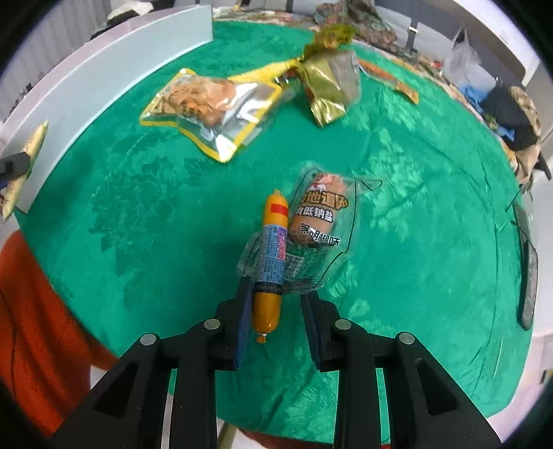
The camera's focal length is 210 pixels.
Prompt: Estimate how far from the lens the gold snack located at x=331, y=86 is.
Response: 17.5 cm.

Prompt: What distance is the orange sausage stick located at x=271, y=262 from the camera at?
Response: 12.4 cm.

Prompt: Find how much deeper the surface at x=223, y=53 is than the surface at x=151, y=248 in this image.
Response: 13.3 cm.

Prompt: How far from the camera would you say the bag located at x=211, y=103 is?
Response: 16.2 cm.

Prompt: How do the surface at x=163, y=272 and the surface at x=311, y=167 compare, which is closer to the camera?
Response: The surface at x=163, y=272.

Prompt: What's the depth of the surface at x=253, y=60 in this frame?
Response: 27.0 cm.

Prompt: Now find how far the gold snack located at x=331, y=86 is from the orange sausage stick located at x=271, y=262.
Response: 18.0 cm.

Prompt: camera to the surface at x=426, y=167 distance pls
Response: 20.8 cm.

